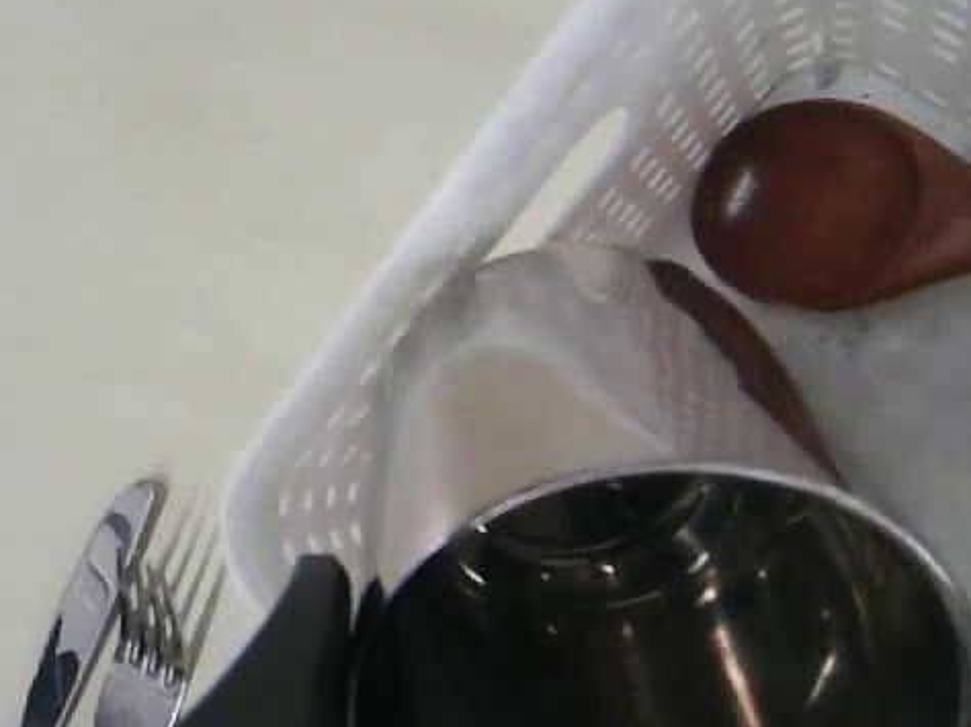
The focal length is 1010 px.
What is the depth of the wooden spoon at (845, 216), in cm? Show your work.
True size ≈ 3.8 cm
Edges: (845, 101), (845, 308)
Size in pixels = 308 − 101 = 207 px
Depth = focal length × true size / size in pixels = 1010 × 3.8 / 207 = 18.5 cm
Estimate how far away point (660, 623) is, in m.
0.137
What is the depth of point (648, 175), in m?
0.207
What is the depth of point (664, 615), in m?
0.138
